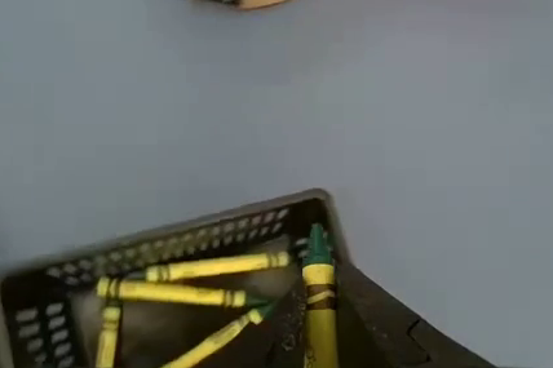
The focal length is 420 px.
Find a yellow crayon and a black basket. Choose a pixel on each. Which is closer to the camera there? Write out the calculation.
Yellow crayon: pixel (199, 269), depth ≈ 22.9 cm
Black basket: pixel (35, 322), depth ≈ 19.9 cm
Compare the depths: 19.9 < 22.9
Answer: black basket
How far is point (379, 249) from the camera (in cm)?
26.1
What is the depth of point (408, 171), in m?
0.271
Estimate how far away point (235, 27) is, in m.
0.266
